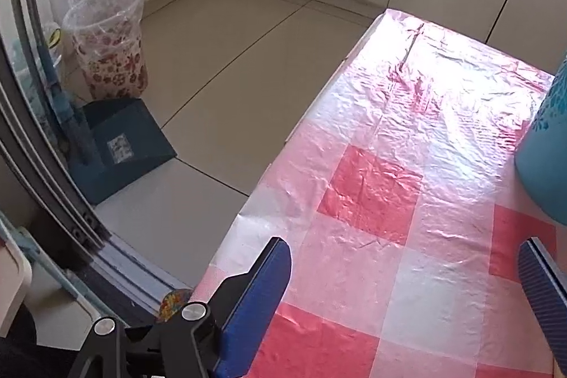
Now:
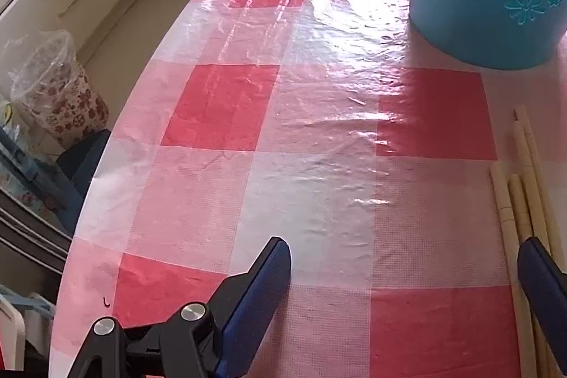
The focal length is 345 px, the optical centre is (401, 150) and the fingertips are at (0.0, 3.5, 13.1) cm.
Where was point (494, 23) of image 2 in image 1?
out of view
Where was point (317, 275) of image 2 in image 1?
[444, 349]
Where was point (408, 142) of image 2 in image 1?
[507, 268]
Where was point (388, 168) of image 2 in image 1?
[494, 284]
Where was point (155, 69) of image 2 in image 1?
[310, 132]
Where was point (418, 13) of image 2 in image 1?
[527, 167]
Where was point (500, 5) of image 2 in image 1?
out of view
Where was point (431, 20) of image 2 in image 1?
[537, 179]
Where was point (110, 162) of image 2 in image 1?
[259, 206]
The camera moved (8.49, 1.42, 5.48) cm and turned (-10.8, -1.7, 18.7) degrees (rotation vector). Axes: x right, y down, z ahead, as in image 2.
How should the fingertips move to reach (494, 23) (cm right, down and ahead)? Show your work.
In image 1: out of view, so can't triangulate
Depth by eye ≈ 15.9 cm
Right of the camera ≈ 4.6 cm
Down from the camera ≈ -6.3 cm
Offset = (right, down, depth) − fingertips = (4.6, -6.3, 15.9) − (0.0, 3.5, 13.1) = (4.6, -9.8, 2.8) cm
If I closed now, would that point be between the fingertips? no
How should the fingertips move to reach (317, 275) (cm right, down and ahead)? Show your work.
In image 1: (444, 349)
Lens distortion: too large to triangulate
Depth by eye ≈ 11.7 cm
Right of the camera ≈ -3.1 cm
Down from the camera ≈ 4.6 cm
Offset = (right, down, depth) − fingertips = (-3.1, 4.6, 11.7) − (0.0, 3.5, 13.1) = (-3.1, 1.1, -1.4) cm
If I closed now, would that point be between the fingertips? maybe
